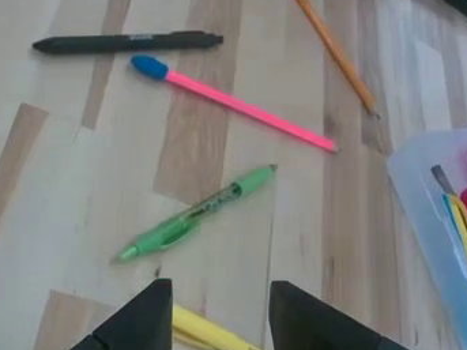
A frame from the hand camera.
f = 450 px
Question: How much distance separates the camera from the pink pen located at column 150, row 67?
Answer: approximately 0.293 m

Question: pointing at the pink pen located at column 150, row 67: required horizontal and vertical move
Answer: left: 0.031 m, up: 0.048 m

Question: what's the side-to-side gap from the fingers to the black pen located at column 187, row 40
Answer: left: 0.006 m

Question: Using the camera on my hand, how far up or down is the yellow marker located at column 199, row 332 from where I point?
Answer: down: 0.088 m

Question: Give the horizontal offset in the image from the fingertips to the green pen located at column 166, row 236.
Answer: left: 0.019 m

